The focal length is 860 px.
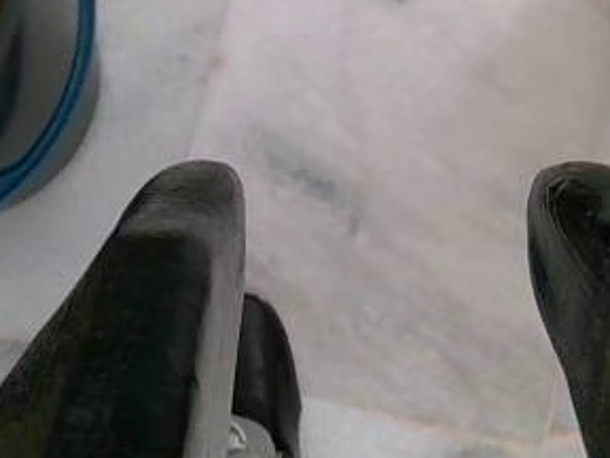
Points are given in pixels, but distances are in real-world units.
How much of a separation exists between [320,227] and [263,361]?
0.383 feet

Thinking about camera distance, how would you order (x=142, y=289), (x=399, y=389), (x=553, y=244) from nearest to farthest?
(x=142, y=289)
(x=553, y=244)
(x=399, y=389)

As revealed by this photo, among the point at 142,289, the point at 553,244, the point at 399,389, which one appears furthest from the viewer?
the point at 399,389

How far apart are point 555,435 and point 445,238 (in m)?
0.17

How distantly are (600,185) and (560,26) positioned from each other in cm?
64.4

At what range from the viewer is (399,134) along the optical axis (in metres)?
0.69

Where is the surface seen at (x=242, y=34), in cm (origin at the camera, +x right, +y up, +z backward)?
(-5.3, 16.0, -68.9)

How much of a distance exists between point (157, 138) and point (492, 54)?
280 millimetres

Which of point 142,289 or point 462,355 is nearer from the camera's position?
point 142,289

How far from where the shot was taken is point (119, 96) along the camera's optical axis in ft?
2.25

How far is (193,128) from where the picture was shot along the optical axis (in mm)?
686

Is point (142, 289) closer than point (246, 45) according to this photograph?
Yes

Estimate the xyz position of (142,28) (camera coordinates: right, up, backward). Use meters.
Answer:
(-0.136, 0.166, -0.689)

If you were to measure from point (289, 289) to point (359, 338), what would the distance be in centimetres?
6.5

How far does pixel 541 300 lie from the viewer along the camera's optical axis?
0.341ft

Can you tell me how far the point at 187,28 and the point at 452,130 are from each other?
23.2cm

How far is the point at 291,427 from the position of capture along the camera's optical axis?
2.048 ft

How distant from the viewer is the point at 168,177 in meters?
0.09

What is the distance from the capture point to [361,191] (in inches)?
26.87

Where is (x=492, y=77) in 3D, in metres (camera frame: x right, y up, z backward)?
(0.150, 0.122, -0.686)

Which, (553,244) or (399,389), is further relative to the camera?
(399,389)

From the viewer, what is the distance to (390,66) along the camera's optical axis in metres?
0.69

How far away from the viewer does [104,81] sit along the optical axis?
2.254ft
